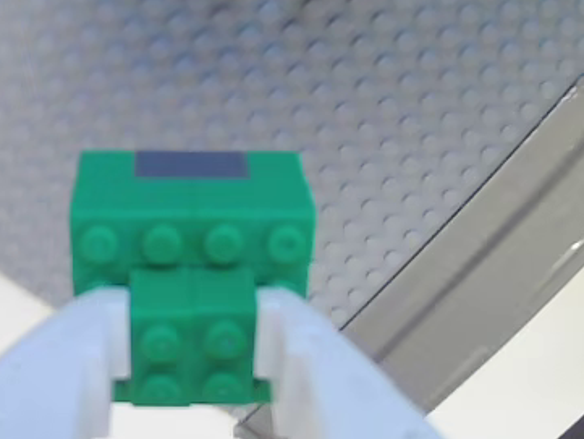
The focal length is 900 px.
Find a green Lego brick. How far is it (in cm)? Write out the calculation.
Pixel: (194, 315)
Endpoints: (131, 336), (254, 336)
Size in the image = 254 - 131 = 123 px
True size ≈ 1.6 cm
Depth = focal length * true size / size in the image = 900 * 1.6 / 123 = 11.7 cm
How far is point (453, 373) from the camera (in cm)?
26.4
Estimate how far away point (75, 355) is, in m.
0.095
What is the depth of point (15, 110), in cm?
23.8
